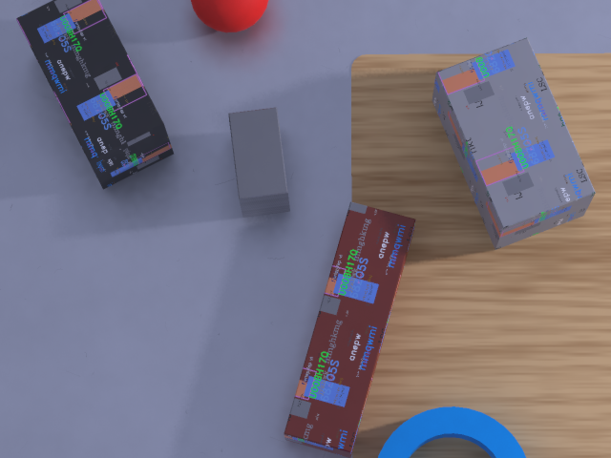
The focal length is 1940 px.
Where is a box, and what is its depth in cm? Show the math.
Location: (349, 329)
Opposite edges: (316, 447), (383, 210)
Size in pixels = √((383 - 316)² + (447 - 210)²) = 246 px
True size ≈ 18.2 cm
Depth = focal length × true size / size in pixels = 1940 × 18.2 / 246 = 143.5 cm
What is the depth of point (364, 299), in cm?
142.3
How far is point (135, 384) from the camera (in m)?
1.452
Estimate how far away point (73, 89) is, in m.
1.415
